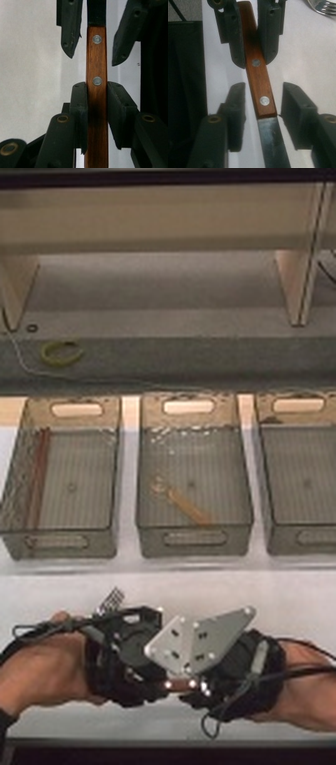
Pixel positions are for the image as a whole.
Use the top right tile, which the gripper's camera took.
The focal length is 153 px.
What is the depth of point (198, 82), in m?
0.199
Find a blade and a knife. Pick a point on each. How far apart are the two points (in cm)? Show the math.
Blade: pixel (274, 143), depth ≈ 8.8 cm
Knife: pixel (261, 92), depth ≈ 9.7 cm
Gap in the image plane ≈ 3.0 cm
Depth gap = 9.7 - 8.8 = 0.9 cm
Distance = √(gap in the image plane² + depth gap²) = √(3.0² + 0.9²) = 3.1 cm
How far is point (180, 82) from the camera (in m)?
0.195
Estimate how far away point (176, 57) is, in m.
0.214
